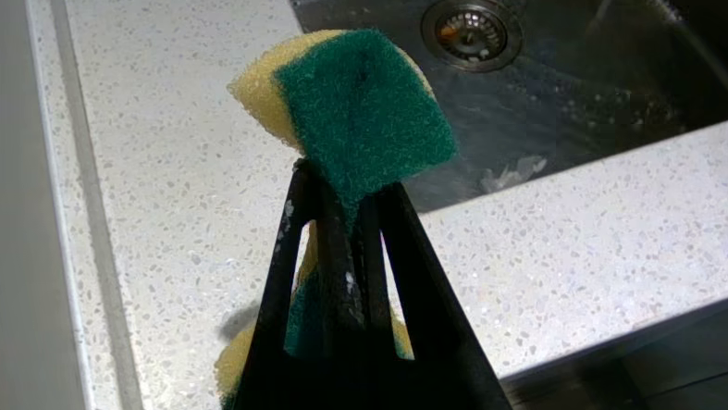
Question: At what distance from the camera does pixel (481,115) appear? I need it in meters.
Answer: 0.676 m

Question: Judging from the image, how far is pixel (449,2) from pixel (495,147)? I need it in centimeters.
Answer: 20.9 cm

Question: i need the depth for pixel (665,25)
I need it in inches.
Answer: 29.9 in

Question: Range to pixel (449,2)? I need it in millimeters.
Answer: 745 mm

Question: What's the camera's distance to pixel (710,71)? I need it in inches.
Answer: 28.8 in

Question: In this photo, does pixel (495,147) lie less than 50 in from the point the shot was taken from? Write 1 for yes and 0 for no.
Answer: 1

